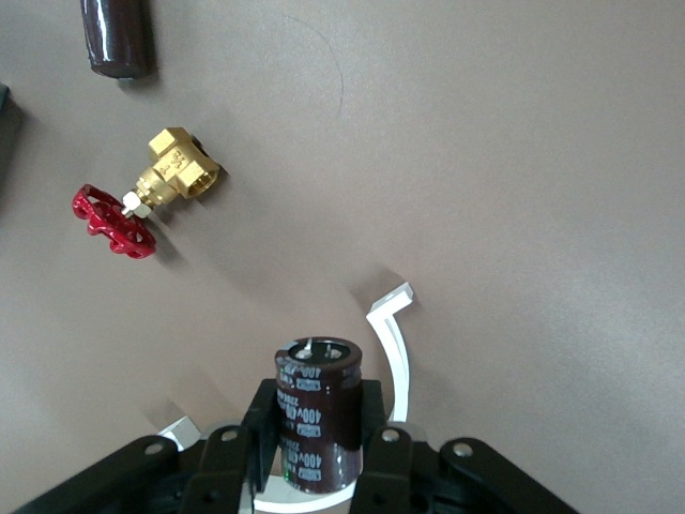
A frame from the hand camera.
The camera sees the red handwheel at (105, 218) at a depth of 222 millimeters.
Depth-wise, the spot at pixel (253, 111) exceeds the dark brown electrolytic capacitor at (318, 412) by 112 millimeters.
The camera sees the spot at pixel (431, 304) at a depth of 244 millimeters.
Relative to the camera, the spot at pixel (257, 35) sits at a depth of 236 millimeters.
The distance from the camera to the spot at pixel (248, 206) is 253 millimeters.
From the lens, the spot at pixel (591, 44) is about 210 millimeters away.
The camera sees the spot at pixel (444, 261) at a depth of 239 millimeters.
